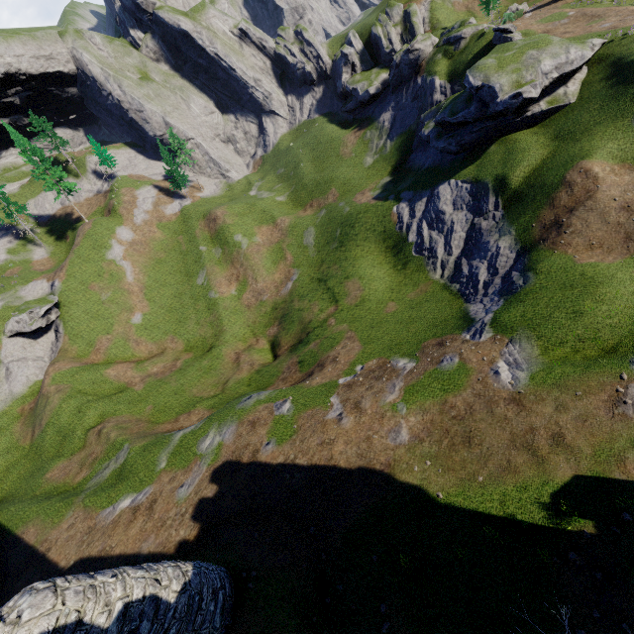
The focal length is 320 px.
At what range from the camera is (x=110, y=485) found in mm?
26391

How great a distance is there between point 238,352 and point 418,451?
29.5 m

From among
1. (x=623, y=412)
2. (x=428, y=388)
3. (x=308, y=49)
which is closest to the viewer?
(x=623, y=412)

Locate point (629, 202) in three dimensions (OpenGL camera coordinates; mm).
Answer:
(24078, 8815, -24422)

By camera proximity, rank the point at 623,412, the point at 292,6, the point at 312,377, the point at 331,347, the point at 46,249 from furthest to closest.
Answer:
1. the point at 292,6
2. the point at 46,249
3. the point at 331,347
4. the point at 312,377
5. the point at 623,412

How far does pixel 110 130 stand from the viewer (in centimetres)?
7981

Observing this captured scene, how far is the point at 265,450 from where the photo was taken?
23172mm

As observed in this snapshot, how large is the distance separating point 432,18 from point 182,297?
6385 centimetres

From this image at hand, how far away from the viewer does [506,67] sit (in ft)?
105

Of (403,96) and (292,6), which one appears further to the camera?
(292,6)

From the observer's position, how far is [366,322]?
1380 inches

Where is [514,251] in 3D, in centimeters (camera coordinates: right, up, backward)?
(1819, 606, -2917)

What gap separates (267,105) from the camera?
6875 centimetres

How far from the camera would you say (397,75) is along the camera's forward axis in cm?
5284

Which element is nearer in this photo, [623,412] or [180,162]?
[623,412]

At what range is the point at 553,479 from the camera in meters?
14.8

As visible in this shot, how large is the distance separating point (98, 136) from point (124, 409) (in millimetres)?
76137

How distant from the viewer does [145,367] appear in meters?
42.8

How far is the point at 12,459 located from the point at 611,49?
76.2 metres

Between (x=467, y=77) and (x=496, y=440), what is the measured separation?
36.2 metres

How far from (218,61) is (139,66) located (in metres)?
17.4

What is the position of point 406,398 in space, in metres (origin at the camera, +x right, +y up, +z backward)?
(6.27, -5.72, -22.17)

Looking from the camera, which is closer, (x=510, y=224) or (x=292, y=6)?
(x=510, y=224)
